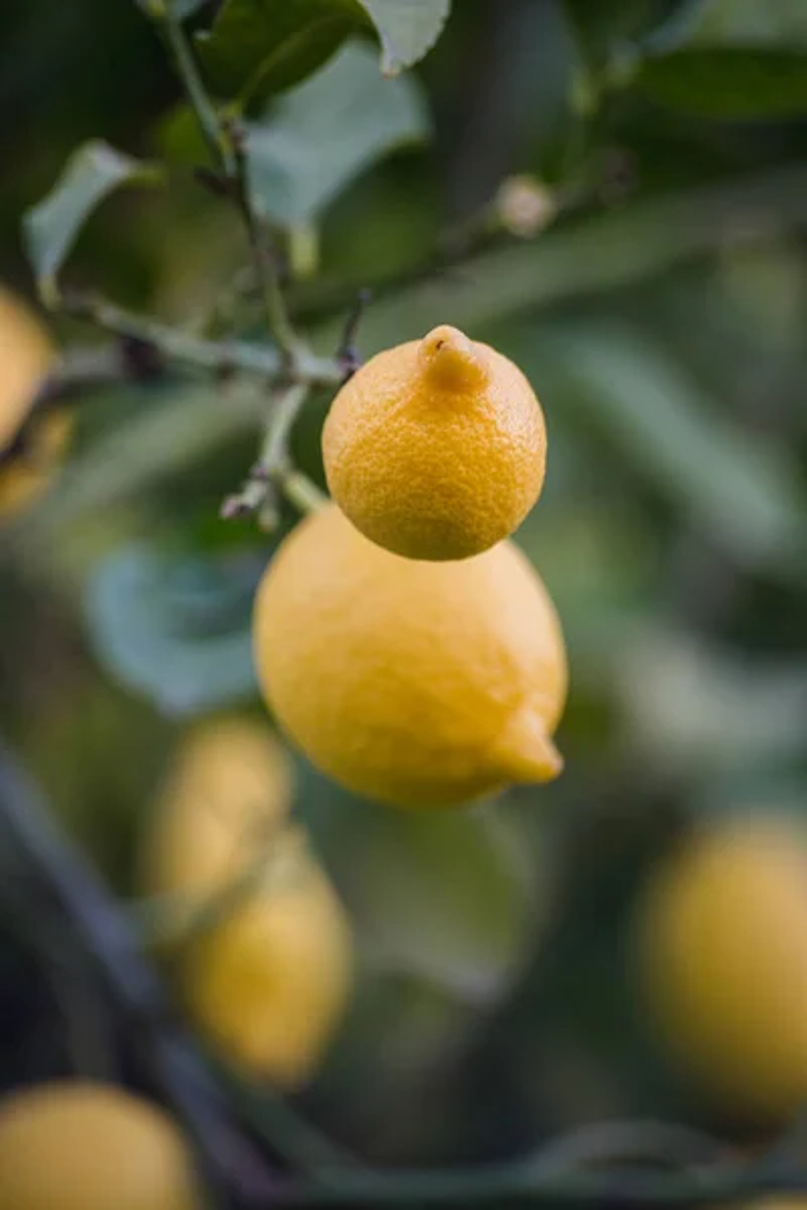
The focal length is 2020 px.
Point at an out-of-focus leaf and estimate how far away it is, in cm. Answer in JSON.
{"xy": [444, 898], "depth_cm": 63.5}
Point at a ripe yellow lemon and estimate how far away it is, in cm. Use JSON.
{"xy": [408, 666], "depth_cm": 38.7}
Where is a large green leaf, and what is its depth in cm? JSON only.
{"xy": [329, 136], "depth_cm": 48.1}
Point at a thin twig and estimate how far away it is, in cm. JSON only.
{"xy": [202, 347], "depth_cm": 42.2}
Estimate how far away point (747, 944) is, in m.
0.709
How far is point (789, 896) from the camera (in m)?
0.718
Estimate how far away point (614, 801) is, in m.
0.798
